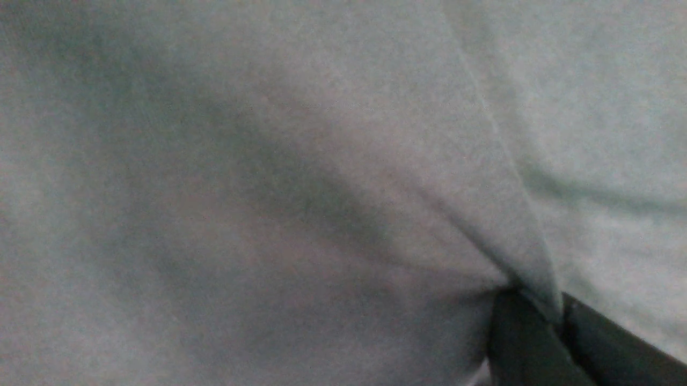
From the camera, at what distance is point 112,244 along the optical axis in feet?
0.39

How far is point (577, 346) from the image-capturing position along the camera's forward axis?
9.0 centimetres

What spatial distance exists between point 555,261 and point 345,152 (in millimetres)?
65

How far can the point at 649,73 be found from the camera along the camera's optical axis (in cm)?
13.9

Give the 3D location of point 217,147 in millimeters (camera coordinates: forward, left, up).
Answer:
(123, 34, 14)

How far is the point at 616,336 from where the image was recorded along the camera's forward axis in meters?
0.09

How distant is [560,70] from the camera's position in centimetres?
13.5

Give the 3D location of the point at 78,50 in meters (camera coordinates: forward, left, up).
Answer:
(0.117, 0.066, 0.036)

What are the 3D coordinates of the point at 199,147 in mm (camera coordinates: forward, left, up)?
(123, 39, 14)

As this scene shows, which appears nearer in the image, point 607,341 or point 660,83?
point 607,341

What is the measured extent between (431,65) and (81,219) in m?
0.10

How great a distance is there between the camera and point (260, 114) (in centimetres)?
12.3

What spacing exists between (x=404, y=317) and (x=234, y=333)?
0.144ft

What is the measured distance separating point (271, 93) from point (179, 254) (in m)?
0.05

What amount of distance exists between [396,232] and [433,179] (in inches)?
0.66

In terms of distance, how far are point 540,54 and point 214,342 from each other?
0.12 meters

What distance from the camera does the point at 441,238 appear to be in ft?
0.41

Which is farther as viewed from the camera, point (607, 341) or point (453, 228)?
point (453, 228)

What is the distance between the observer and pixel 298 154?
12.4 cm

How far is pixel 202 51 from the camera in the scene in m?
0.12

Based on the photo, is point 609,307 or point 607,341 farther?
point 609,307
